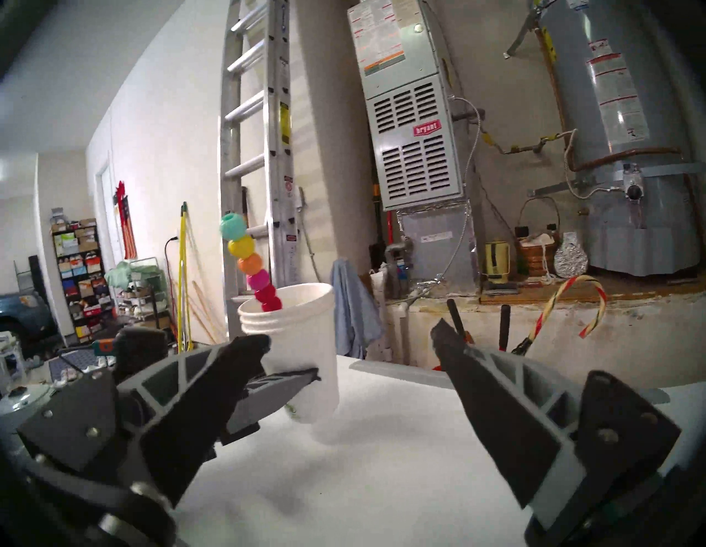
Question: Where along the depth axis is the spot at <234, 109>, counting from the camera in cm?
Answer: Approximately 133.8 cm

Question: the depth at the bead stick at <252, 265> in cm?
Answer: Approximately 18.4 cm

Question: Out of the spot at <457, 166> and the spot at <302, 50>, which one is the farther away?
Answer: The spot at <302, 50>

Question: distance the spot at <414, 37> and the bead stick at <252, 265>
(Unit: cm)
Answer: Approximately 132.0 cm

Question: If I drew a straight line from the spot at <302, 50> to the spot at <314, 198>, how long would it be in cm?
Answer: Approximately 77.4 cm

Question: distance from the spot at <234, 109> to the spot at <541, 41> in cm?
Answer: Approximately 162.9 cm

